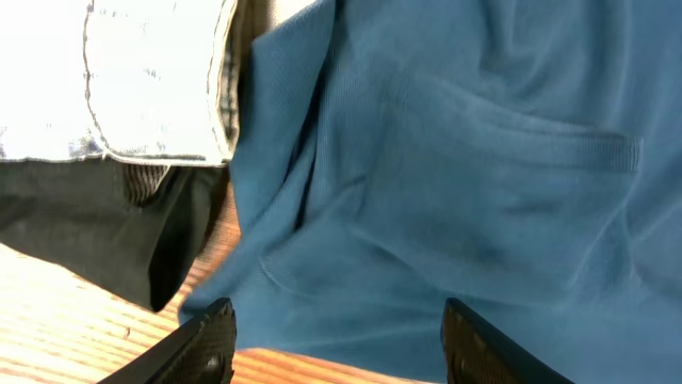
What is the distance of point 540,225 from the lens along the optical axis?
0.690 ft

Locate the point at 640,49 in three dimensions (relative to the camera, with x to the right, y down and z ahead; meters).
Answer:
(0.173, -0.083, 0.197)

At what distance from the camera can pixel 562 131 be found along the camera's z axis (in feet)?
0.66

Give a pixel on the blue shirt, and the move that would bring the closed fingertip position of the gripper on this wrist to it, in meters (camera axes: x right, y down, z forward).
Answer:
(458, 172), offset (0.068, -0.046, 0.103)

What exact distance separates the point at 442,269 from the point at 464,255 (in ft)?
0.05

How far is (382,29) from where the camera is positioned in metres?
0.17

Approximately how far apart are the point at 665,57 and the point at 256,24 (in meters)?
0.23

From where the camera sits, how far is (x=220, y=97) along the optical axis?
10.6cm

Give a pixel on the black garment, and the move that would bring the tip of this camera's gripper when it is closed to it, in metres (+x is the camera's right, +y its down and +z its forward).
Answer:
[97, 235], offset (-0.100, -0.016, 0.047)

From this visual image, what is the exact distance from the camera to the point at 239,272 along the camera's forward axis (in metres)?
0.19

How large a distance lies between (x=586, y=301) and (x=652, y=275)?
0.05m

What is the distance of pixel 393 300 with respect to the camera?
0.21m

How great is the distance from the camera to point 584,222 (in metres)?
0.21

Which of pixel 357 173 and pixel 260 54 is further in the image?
pixel 357 173

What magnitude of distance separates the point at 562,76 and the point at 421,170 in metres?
0.10

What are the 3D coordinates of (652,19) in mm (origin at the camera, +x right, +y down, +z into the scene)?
(176, -98, 194)

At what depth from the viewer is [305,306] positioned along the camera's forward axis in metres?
0.20

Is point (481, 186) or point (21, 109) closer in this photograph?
point (21, 109)

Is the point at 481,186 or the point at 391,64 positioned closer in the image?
the point at 391,64
